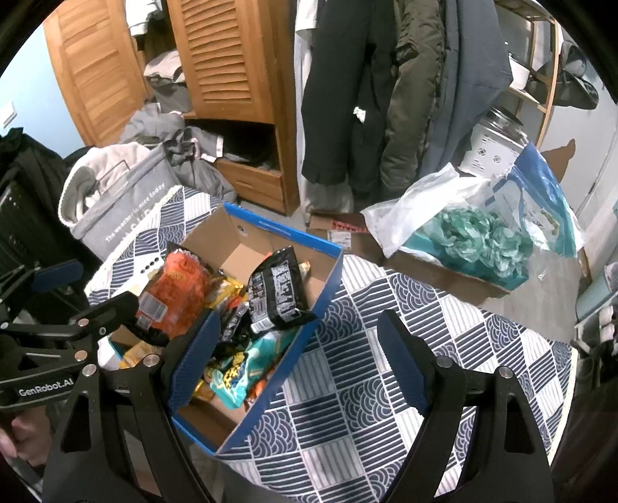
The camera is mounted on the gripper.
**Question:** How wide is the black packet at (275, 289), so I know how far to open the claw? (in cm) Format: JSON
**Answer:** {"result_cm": 7.0}

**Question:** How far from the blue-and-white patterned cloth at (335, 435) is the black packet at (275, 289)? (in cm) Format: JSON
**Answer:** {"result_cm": 23.0}

